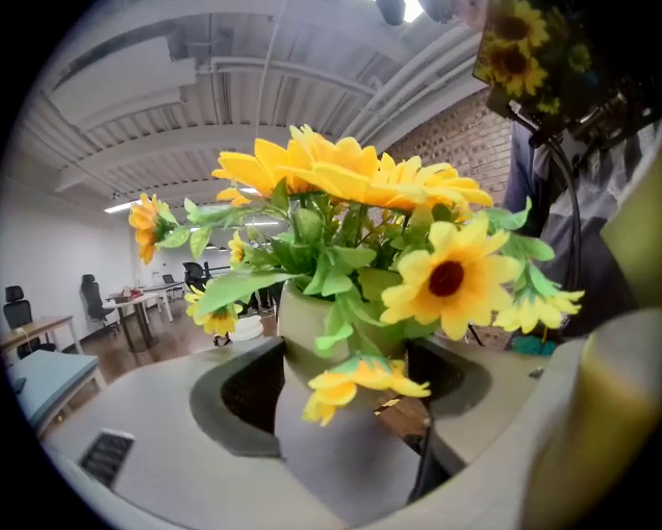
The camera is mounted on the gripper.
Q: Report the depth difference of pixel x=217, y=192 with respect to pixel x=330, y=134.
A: ~0.83 metres
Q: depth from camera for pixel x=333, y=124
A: ~1.79 metres
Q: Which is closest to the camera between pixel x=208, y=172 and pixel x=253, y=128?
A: pixel x=253, y=128
